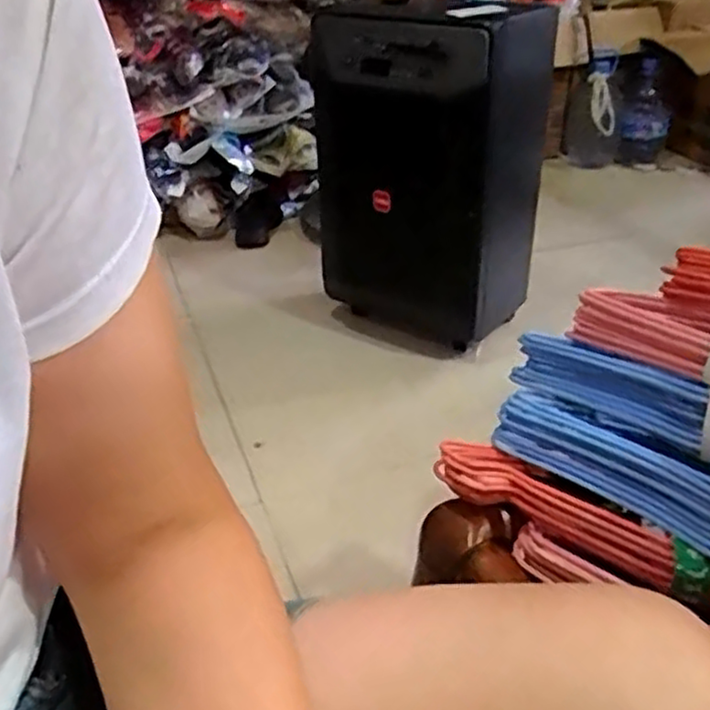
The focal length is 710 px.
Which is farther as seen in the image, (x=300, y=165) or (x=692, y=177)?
(x=692, y=177)

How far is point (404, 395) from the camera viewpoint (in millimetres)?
1314

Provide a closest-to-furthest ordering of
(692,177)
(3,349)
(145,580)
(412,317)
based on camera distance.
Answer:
(3,349), (145,580), (412,317), (692,177)

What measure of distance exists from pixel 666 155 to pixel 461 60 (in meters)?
1.529

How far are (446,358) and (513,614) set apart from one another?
1014 millimetres

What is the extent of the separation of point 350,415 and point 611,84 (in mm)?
1430

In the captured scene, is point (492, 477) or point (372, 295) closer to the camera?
point (492, 477)

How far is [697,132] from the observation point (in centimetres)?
221.9

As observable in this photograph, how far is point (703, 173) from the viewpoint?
2179 millimetres

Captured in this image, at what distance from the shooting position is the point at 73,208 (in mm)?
225

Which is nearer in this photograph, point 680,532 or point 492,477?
point 680,532

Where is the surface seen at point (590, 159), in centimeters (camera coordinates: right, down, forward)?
(76.5, -63.4, 231.0)

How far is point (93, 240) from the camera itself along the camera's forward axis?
0.235m

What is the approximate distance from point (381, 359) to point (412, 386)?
10.6cm

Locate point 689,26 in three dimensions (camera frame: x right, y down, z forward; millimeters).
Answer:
(1145, -1123, 2429)

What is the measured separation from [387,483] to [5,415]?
1049mm

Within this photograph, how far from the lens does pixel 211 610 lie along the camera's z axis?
0.297 metres

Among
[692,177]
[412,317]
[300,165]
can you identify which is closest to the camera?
[412,317]

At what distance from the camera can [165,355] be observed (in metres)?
0.285

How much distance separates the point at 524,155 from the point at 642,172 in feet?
3.419

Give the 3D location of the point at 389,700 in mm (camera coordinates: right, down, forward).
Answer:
(16, 161, 335)

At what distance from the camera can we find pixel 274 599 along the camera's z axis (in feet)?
1.069

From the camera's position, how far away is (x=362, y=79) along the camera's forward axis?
1142 millimetres
